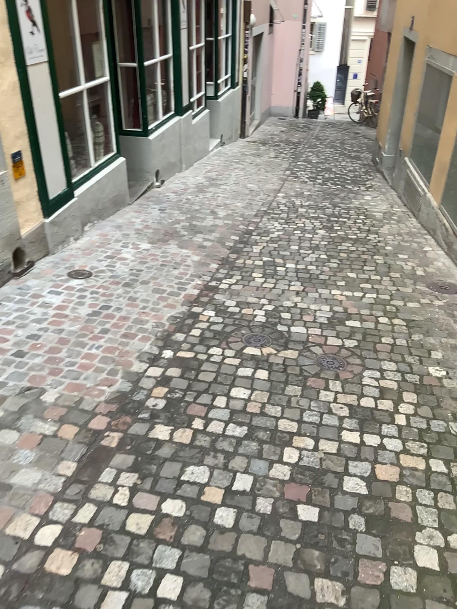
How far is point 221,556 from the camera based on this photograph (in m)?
1.78

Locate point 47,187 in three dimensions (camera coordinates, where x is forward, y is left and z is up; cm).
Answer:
(394, 140, 86)

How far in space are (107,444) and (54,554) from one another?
57 cm

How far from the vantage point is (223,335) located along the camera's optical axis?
127 inches

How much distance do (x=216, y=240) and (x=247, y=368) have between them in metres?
2.25

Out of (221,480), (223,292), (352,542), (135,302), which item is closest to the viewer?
(352,542)

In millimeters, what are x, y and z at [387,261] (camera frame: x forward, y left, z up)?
(4527, -1434, 324)

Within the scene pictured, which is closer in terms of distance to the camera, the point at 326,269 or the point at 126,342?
the point at 126,342

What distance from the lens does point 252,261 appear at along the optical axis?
176 inches

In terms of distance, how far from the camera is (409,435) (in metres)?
2.40

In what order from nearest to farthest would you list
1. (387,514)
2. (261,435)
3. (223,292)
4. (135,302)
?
(387,514) → (261,435) → (135,302) → (223,292)

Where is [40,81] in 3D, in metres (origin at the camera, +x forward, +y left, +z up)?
(3.71, 1.37, 1.59)

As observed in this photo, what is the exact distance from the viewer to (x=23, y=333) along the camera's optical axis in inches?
120

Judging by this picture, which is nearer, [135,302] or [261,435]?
[261,435]

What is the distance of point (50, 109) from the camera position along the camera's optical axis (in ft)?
12.7

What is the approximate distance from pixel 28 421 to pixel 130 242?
2.54 metres

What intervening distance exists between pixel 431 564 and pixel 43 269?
327 centimetres

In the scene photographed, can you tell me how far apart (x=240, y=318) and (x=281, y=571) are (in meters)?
1.90

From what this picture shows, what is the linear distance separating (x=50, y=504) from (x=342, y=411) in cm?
142

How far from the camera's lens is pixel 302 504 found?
2.00 meters

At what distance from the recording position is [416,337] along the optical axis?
128 inches

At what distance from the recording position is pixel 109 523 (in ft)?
6.18

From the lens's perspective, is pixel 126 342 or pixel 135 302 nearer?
pixel 126 342
